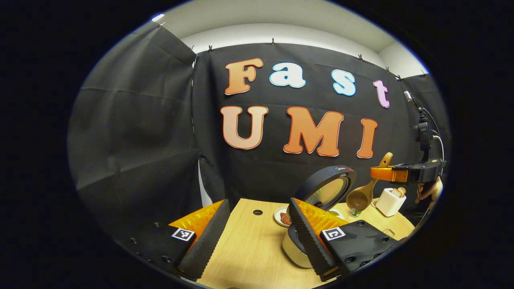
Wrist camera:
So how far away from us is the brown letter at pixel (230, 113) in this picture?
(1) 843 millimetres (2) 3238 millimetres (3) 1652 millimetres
1
